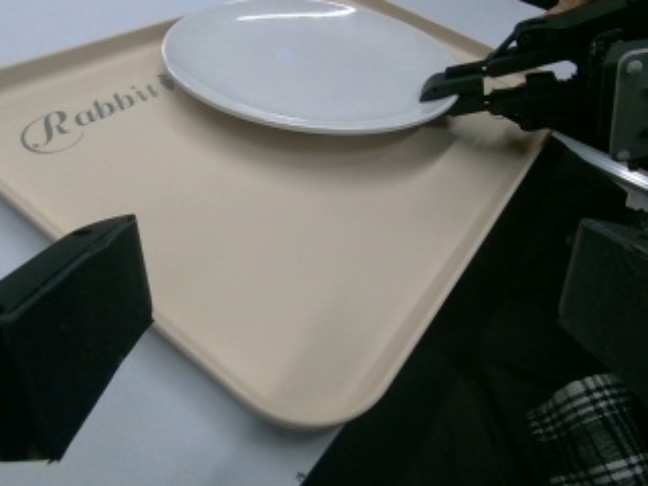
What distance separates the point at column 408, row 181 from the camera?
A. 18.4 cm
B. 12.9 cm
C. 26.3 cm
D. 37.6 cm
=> C
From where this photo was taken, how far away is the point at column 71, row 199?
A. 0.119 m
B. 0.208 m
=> B
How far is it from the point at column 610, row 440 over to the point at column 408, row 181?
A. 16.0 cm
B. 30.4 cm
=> A
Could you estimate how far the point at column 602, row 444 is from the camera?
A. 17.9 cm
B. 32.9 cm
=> A
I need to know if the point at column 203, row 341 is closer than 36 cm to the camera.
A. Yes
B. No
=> A
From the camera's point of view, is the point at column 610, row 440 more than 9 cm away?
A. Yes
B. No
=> A
